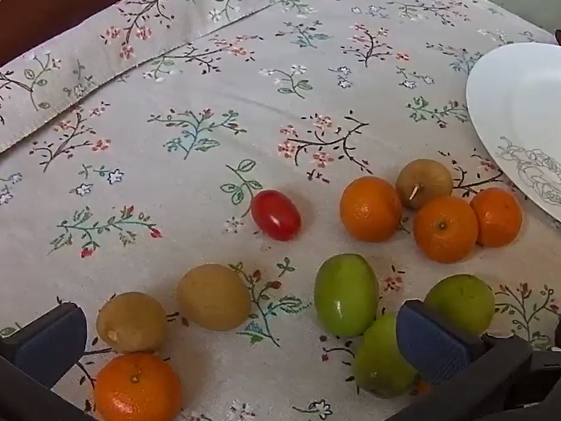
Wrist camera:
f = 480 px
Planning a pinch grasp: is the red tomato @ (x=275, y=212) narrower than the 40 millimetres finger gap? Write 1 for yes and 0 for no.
1
